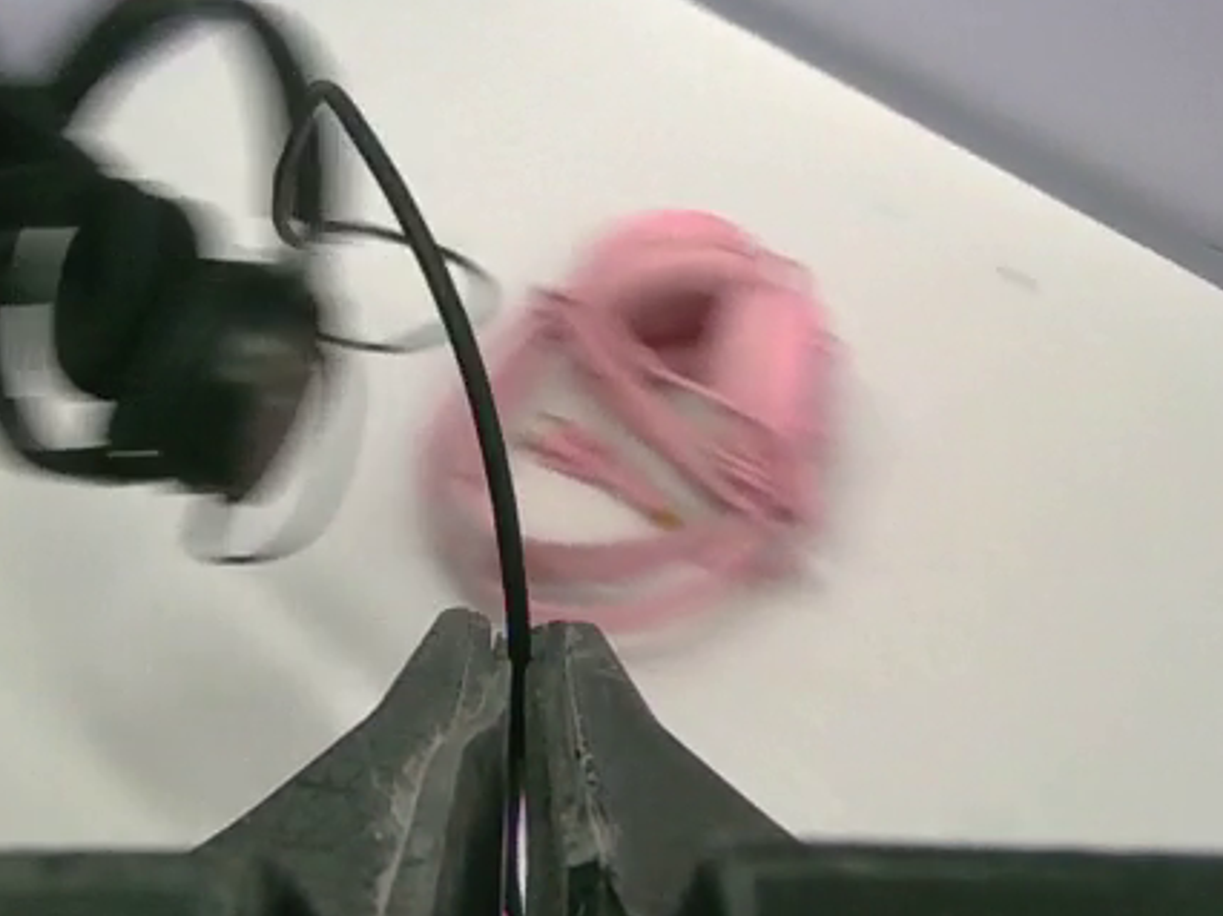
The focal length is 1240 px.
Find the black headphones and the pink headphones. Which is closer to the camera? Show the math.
Black headphones: pixel (188, 340), depth ~ 33.5 cm
Pink headphones: pixel (687, 320), depth ~ 62.1 cm
Compare the depths: 33.5 < 62.1
Closer: black headphones
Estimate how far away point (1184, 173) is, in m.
0.69
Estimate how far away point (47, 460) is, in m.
0.38
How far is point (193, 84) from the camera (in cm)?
80.5
